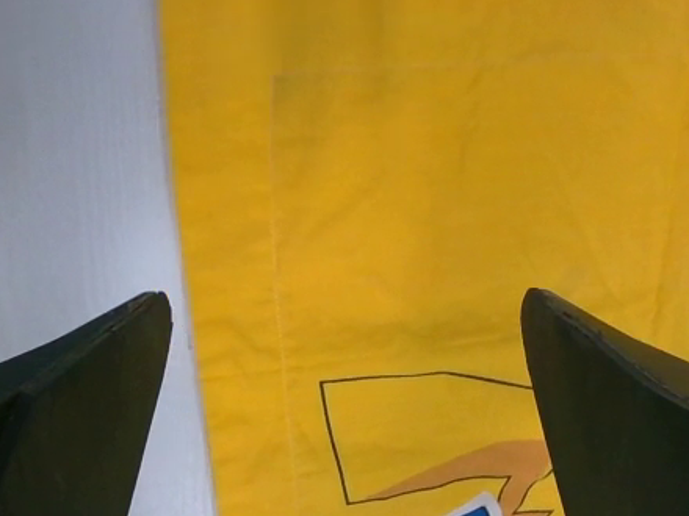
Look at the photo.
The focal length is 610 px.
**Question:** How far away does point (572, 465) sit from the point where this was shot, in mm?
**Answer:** Approximately 119 mm.

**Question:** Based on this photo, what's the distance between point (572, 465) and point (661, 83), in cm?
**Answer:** Approximately 24.6 cm.

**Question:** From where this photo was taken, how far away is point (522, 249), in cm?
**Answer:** Approximately 31.5 cm.

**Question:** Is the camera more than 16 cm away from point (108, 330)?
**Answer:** No.

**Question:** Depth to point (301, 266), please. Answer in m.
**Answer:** Approximately 0.285 m.

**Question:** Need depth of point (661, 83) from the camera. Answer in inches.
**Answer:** Approximately 11.7 in.

